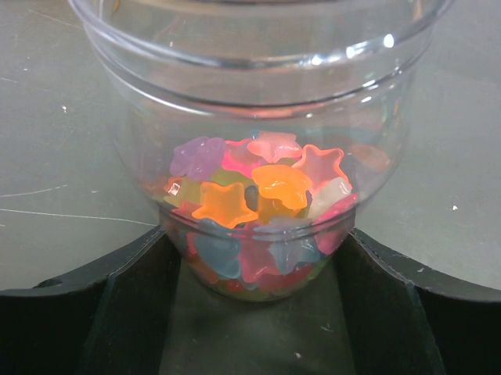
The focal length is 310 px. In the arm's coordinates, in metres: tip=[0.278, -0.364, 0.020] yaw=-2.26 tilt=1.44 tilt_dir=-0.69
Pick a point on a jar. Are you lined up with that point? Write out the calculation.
Jar: at (260, 121)
Going straight down, the gripper lands at: (256, 233)
Error right in the image ≈ 0.001 m
Error up in the image ≈ 0.074 m
Image right, in the arm's axes = (cos(yaw), sin(yaw)) = (cos(-2.26), sin(-2.26)) = (-0.636, -0.772)
Image up, in the arm's axes = (-sin(yaw), cos(yaw)) = (0.772, -0.636)
Move = error right * image right + error up * image up = 0.001 * (-0.636, -0.772) + 0.074 * (0.772, -0.636) = (0.056, -0.048) m
Goal = tip + move = (0.278, -0.364) + (0.056, -0.048) = (0.334, -0.412) m
Distance to move = sqrt(0.056^2 + (-0.048)^2) = 0.074 m
Lined up (within 0.02 m)? 0.074 >= 0.02, so no
